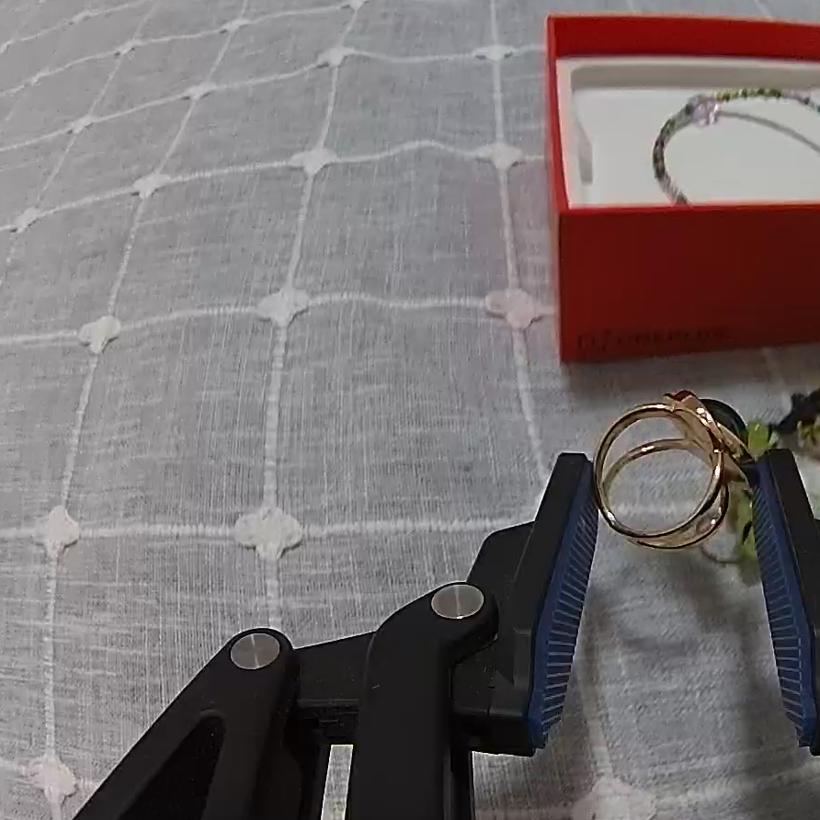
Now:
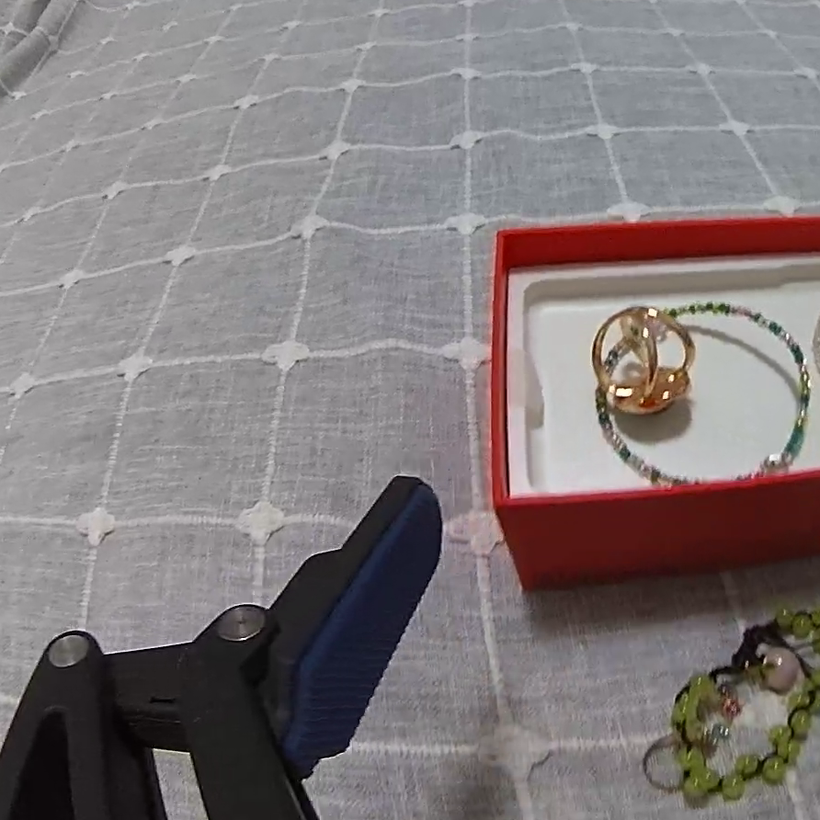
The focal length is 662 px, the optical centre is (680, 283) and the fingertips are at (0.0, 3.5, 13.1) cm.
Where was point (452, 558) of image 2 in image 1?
[488, 332]
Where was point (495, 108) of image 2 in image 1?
out of view
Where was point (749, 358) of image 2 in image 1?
[789, 141]
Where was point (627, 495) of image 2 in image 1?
[694, 209]
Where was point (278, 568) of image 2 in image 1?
[300, 348]
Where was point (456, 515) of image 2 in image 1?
[491, 291]
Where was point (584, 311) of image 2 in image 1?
[628, 97]
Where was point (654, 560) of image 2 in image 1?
[702, 317]
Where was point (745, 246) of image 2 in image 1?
[780, 50]
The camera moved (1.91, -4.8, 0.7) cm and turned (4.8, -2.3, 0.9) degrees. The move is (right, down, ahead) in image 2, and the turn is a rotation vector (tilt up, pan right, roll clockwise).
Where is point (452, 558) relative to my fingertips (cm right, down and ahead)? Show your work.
Match in image 1: (488, 332)
Lens distortion: too large to triangulate
Depth by eye ~ 16.3 cm
Right of the camera ~ -6.2 cm
Down from the camera ~ 7.6 cm
Offset = (right, down, depth) - fingertips = (-6.2, 7.6, 16.3) - (0.0, 3.5, 13.1) = (-6.2, 4.1, 3.2) cm
Between the fingers? no
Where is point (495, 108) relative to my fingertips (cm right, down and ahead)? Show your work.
Match in image 1: out of view, so can't triangulate
Depth by eye ~ 31.6 cm
Right of the camera ~ -9.3 cm
Down from the camera ~ -8.8 cm
Offset = (right, down, depth) - fingertips = (-9.3, -8.8, 31.6) - (0.0, 3.5, 13.1) = (-9.3, -12.3, 18.5) cm
Between the fingers? no
